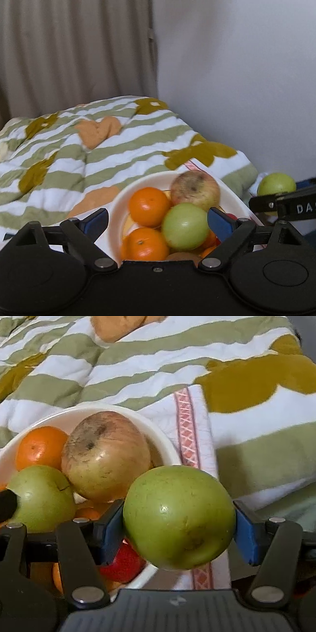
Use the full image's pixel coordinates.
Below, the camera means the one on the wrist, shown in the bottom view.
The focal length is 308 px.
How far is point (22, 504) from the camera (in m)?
0.185
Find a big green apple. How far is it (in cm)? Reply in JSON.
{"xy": [179, 517], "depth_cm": 10.8}
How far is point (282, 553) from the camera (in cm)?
7.4
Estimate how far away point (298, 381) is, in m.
0.411
